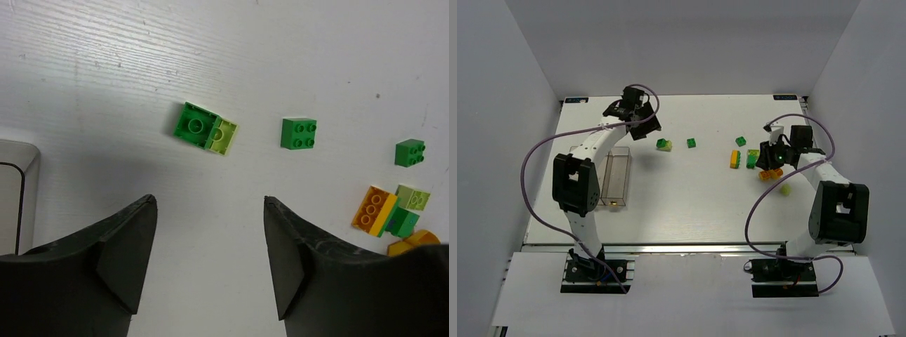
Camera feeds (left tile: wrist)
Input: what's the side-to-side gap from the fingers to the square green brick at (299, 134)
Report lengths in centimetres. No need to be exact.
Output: Right by 9 centimetres.
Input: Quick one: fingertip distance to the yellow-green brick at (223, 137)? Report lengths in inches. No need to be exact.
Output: 5 inches.
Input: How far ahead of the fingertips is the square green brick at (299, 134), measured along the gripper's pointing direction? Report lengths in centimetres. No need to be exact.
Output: 14 centimetres.
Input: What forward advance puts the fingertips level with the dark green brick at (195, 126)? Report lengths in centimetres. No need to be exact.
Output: 10 centimetres.
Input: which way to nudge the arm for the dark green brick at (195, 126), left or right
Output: Left.
